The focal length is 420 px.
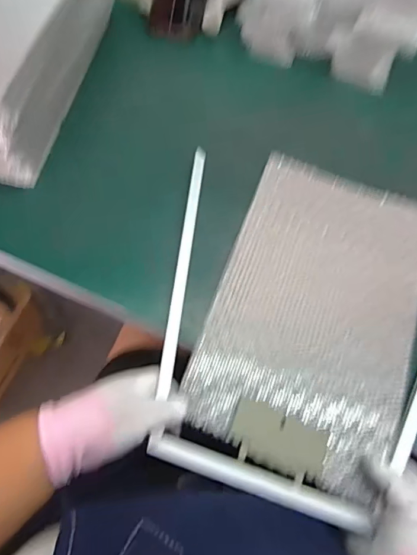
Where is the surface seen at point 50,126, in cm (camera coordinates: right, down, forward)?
(-20.0, -19.1, 49.8)

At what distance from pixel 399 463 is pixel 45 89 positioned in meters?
0.529

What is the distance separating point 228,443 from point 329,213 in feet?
0.933

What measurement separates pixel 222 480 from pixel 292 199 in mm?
316

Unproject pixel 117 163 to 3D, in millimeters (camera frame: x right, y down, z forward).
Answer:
(-122, -154, 545)

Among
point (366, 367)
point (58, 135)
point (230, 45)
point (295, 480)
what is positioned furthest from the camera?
point (230, 45)

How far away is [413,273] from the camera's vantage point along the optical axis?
49.5 centimetres

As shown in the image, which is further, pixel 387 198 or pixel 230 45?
pixel 230 45

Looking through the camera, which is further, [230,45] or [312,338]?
[230,45]

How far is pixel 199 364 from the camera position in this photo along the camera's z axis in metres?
0.440

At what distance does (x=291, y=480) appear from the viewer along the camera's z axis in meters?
0.409

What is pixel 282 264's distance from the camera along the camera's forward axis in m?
0.498

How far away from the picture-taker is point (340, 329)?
1.572 feet

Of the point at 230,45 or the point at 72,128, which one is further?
the point at 230,45

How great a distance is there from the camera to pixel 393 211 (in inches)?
20.74

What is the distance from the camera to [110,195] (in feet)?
1.797

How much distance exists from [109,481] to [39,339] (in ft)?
2.233

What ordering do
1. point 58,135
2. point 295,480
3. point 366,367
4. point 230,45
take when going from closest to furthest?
point 295,480 < point 366,367 < point 58,135 < point 230,45

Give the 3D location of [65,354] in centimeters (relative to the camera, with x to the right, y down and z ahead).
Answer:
(-38.9, 20.4, 112.8)

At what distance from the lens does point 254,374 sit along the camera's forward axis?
17.92 inches

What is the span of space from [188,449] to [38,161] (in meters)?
0.365

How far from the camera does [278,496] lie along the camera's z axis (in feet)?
1.313

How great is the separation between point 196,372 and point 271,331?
0.096 metres
